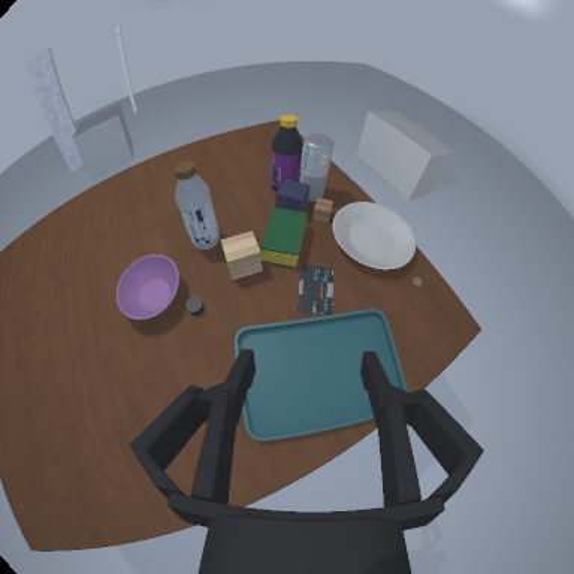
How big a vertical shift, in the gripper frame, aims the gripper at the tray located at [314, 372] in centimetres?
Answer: Down 13.9 cm
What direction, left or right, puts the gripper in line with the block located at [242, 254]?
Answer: Left
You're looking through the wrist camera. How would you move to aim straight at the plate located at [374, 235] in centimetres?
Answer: Right 12.2 cm, up 1.6 cm
